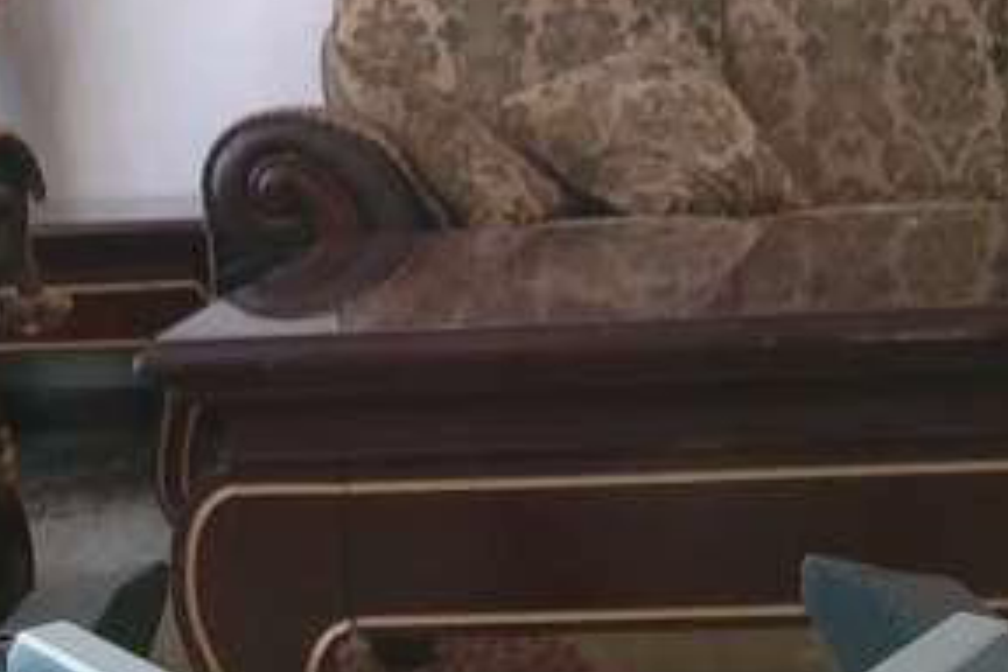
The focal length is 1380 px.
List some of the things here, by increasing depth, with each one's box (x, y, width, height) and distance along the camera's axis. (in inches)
floral cushion: [322, 38, 252, 186], 84.9 in
floral cushion: [497, 42, 291, 175], 92.7 in

